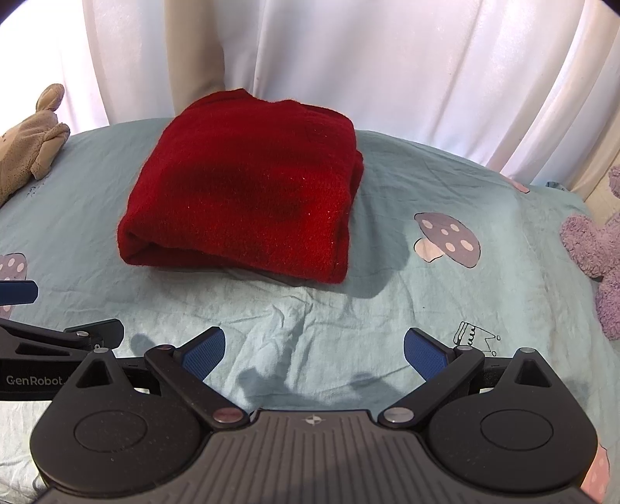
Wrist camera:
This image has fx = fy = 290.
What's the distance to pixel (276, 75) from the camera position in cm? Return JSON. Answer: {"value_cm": 39.4}
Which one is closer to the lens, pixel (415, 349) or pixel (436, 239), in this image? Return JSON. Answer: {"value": "pixel (415, 349)"}
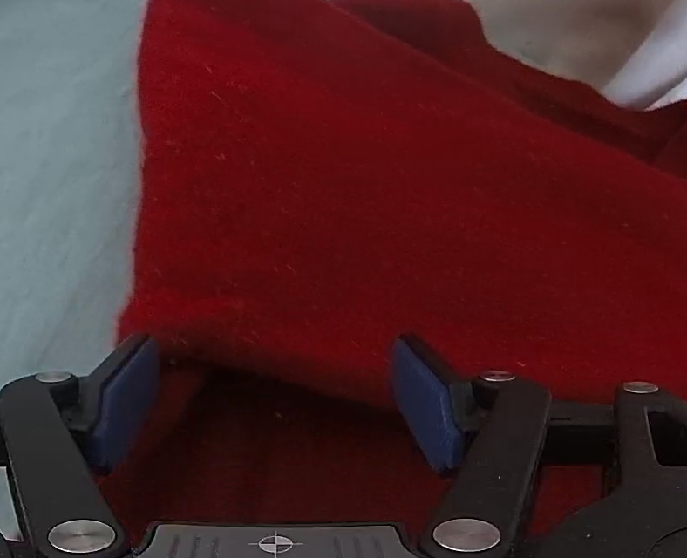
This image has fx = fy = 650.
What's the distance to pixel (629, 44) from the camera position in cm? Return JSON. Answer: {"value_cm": 35.3}
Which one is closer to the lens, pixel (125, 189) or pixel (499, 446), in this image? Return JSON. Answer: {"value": "pixel (499, 446)"}
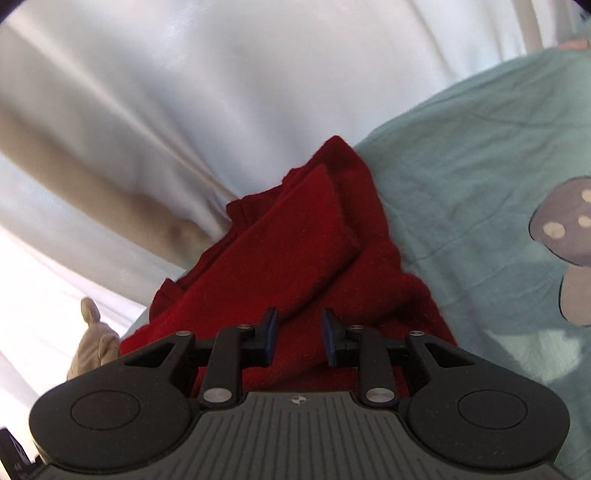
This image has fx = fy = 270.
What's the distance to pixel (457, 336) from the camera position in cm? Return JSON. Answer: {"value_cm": 13.5}
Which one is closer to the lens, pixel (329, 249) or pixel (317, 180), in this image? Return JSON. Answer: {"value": "pixel (329, 249)"}
